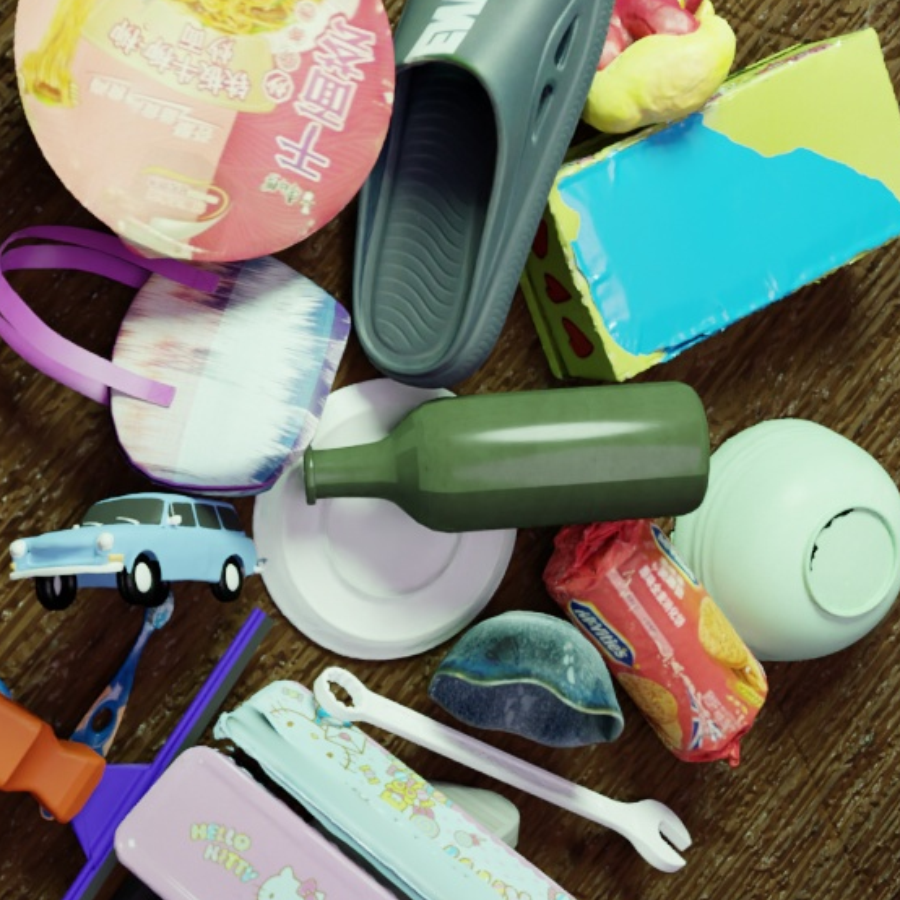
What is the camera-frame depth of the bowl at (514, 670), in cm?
82.4
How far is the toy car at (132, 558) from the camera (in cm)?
70.9
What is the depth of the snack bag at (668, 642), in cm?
85.4
